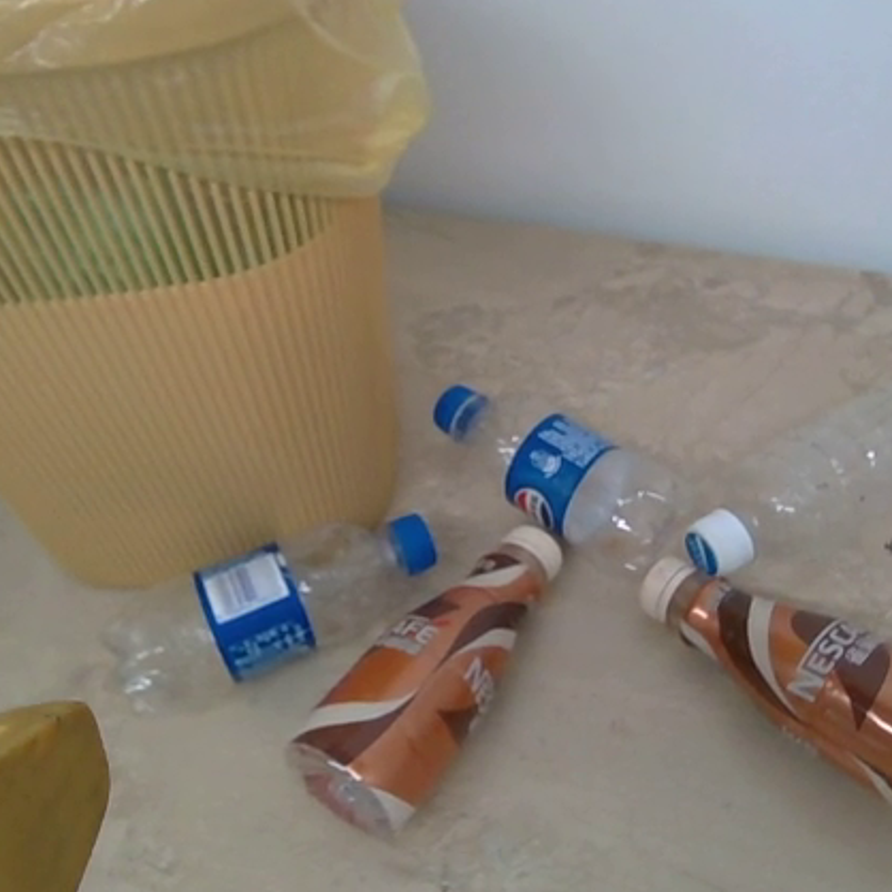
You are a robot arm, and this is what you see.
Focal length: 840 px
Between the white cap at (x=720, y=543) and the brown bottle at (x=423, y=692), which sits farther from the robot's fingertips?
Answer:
white cap
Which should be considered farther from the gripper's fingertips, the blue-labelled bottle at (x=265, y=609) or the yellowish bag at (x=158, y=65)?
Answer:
blue-labelled bottle
